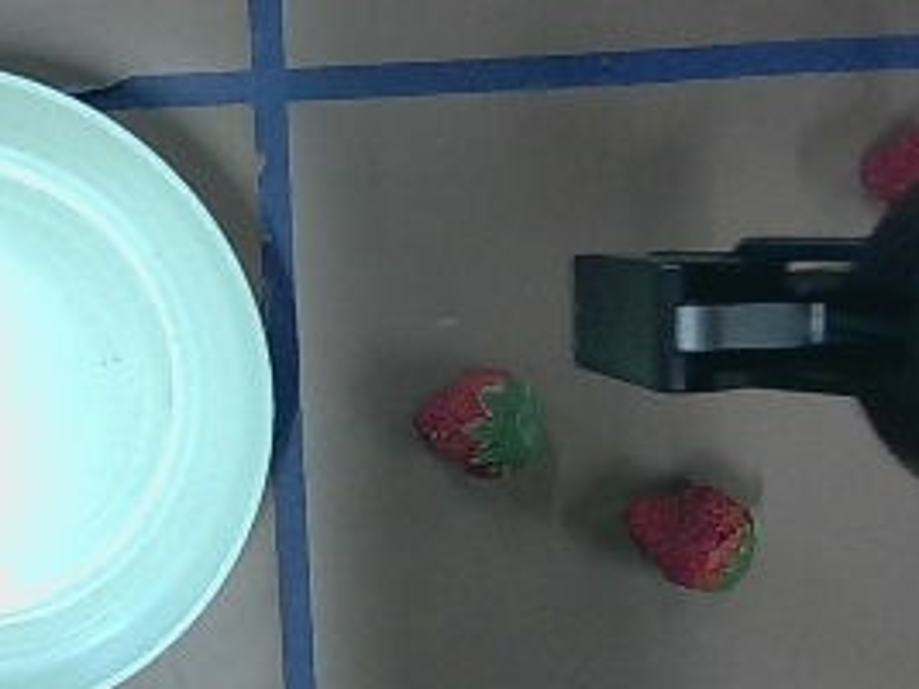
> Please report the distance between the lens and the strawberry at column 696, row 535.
approx. 47.6 cm
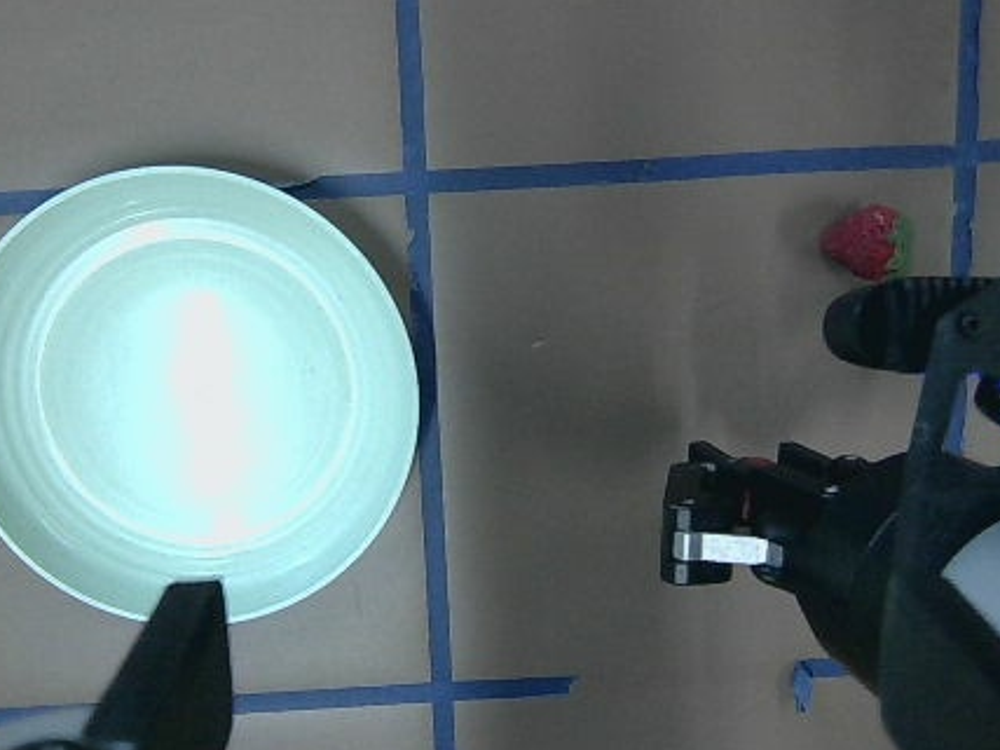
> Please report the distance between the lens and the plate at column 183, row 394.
approx. 47.8 cm
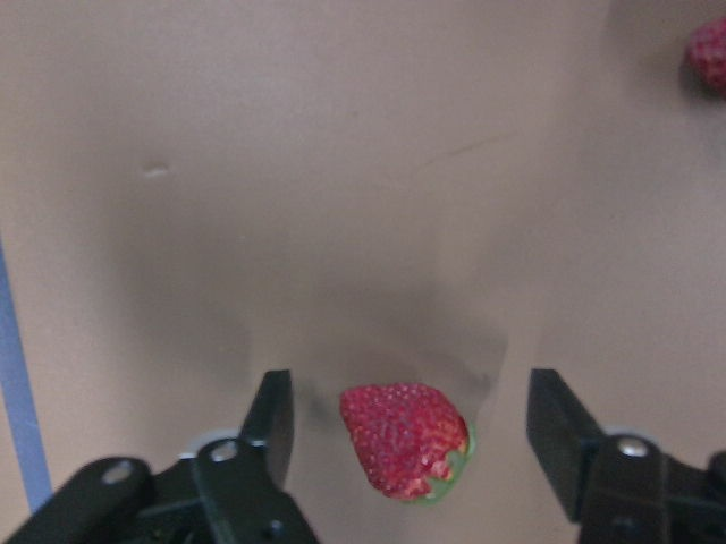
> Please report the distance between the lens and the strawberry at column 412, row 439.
approx. 13.7 cm
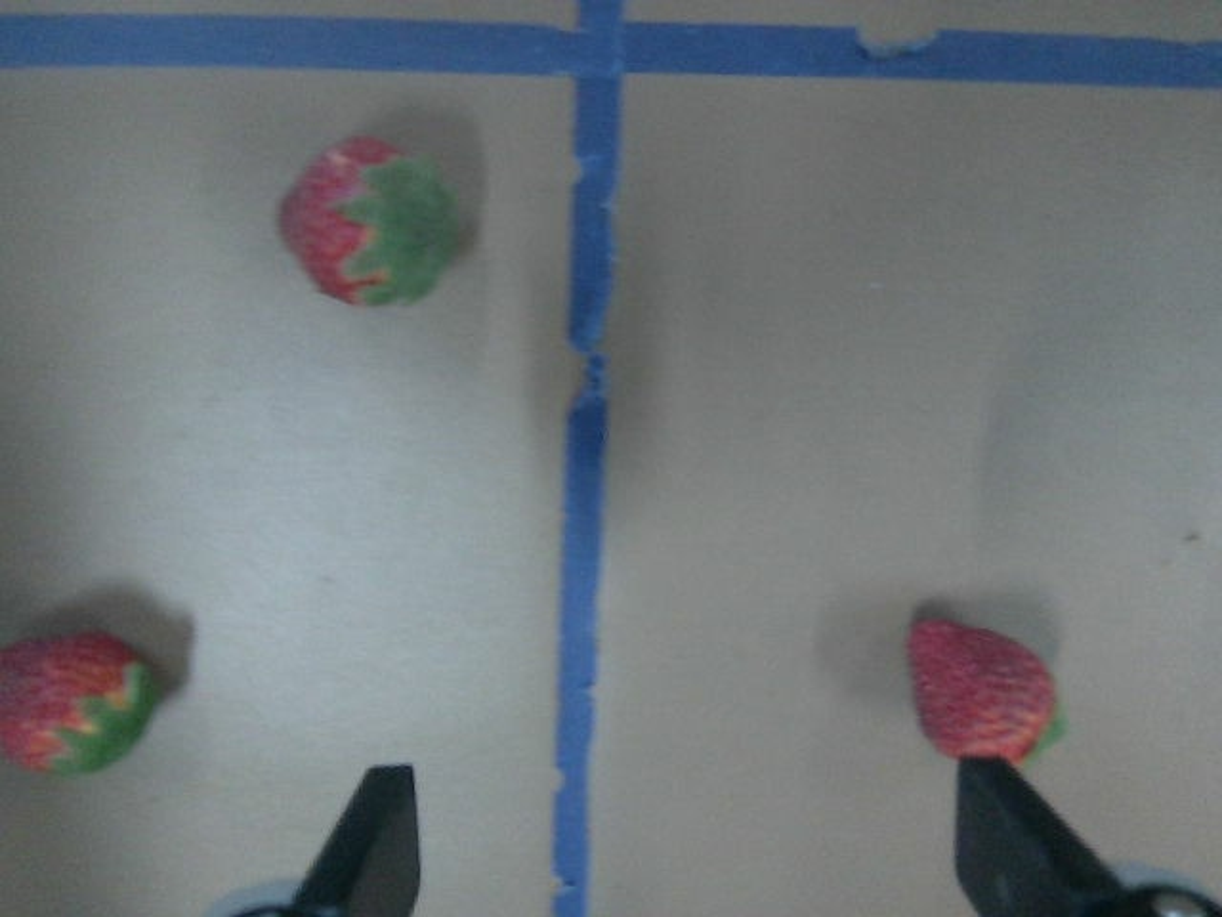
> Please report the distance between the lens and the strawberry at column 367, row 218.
approx. 16.2 cm
